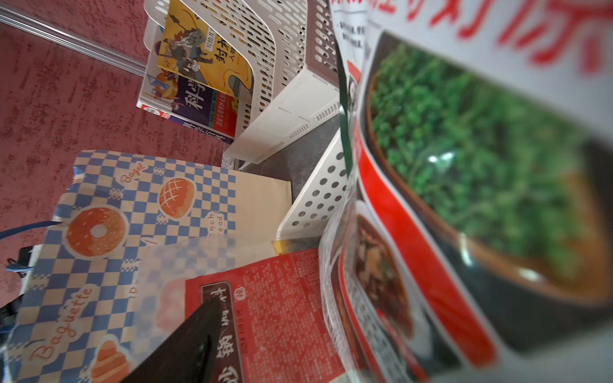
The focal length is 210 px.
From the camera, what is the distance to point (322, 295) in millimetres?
172

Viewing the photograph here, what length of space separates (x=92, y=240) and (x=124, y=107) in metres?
0.653

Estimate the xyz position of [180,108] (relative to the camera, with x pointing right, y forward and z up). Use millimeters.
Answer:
(-220, 388, 133)

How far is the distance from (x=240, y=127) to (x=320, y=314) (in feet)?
1.236

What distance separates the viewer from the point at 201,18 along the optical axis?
0.348 metres

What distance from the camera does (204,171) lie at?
0.295m

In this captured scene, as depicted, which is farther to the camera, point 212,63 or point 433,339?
point 212,63

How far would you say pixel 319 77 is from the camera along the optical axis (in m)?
0.257

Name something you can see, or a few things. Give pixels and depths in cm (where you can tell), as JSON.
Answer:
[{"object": "red packet", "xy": [282, 315], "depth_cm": 16.9}, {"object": "large packet", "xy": [464, 165]}]

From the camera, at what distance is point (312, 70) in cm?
25.0

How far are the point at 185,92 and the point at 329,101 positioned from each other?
0.916 ft

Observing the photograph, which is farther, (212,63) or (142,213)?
(212,63)

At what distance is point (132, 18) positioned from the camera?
524mm

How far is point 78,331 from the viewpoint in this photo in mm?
175

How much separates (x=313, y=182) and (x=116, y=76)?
0.799 m

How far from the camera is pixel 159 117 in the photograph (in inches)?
28.31

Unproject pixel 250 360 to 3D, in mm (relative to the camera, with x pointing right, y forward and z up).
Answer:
(-36, 146, -110)

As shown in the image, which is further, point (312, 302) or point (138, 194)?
point (138, 194)
